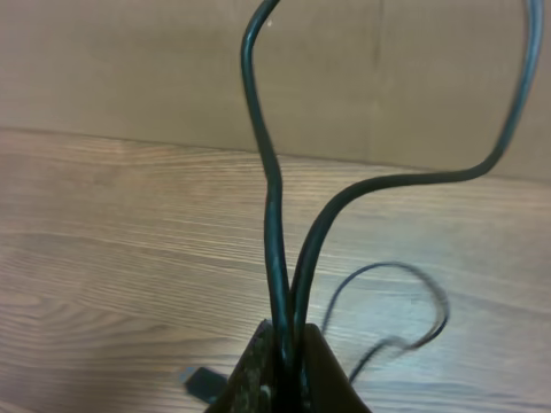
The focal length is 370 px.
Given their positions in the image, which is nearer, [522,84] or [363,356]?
[522,84]

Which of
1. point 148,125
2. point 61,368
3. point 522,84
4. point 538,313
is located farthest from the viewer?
point 148,125

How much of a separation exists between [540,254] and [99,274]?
0.557 m

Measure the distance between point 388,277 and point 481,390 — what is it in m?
0.149

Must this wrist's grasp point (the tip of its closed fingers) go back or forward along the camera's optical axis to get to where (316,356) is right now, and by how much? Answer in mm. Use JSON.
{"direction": "back", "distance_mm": 22}

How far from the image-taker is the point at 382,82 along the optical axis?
1.207ft

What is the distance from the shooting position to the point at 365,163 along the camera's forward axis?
0.506 m

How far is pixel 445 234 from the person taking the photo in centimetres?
44.7

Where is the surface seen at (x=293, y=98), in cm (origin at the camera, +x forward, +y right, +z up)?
(42.4, 2.1, 12.4)

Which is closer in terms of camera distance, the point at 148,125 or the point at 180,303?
the point at 180,303

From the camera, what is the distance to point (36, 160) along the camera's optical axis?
0.617 metres

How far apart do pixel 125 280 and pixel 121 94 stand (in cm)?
24.3

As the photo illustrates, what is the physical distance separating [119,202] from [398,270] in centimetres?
40.0

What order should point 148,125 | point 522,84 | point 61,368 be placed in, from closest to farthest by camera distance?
point 522,84 → point 61,368 → point 148,125

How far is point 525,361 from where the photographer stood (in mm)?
378

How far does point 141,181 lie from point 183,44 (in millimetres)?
243

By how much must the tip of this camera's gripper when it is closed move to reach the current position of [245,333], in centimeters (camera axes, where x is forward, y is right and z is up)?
(35.1, -4.1, -11.7)

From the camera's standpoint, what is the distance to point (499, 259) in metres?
0.424

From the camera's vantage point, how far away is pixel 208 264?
1.609 feet

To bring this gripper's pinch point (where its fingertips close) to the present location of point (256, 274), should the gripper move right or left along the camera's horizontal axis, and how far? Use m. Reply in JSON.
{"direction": "left", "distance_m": 0.029}

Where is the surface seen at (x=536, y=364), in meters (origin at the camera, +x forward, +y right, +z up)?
(0.375, 0.276, -0.167)

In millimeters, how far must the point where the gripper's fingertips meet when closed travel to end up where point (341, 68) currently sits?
326

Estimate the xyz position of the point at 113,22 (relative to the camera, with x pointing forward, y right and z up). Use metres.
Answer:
(0.379, -0.162, 0.185)

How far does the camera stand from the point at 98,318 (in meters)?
0.488

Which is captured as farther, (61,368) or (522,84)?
(61,368)

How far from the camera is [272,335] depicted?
0.083 metres

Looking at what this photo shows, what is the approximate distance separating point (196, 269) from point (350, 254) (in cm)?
19.9
